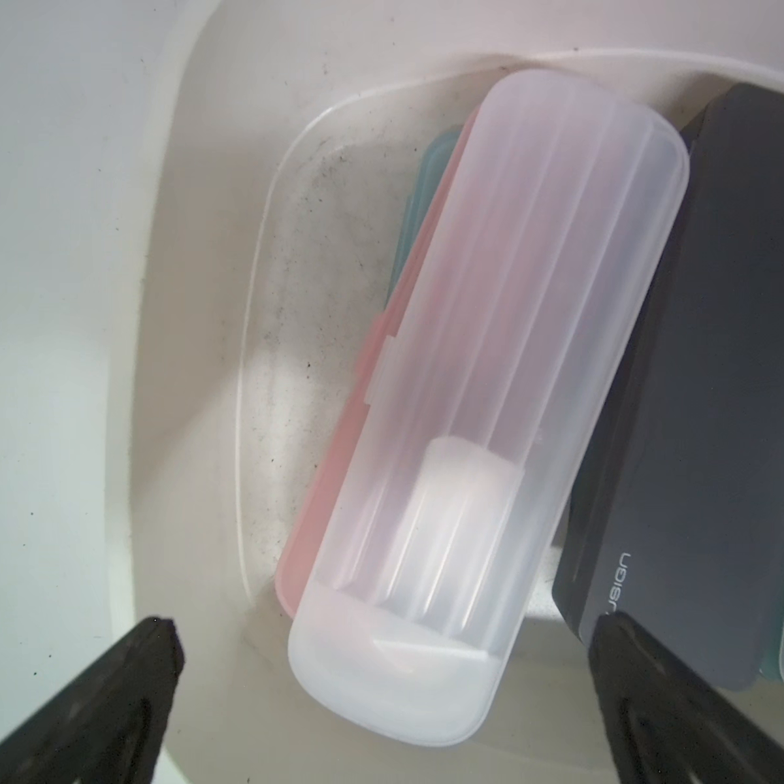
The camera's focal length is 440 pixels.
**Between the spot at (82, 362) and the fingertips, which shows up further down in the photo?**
The fingertips

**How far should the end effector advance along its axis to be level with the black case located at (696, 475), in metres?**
~0.065 meters

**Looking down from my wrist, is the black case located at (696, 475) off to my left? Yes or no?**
No

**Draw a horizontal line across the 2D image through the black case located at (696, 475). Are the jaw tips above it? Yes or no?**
No

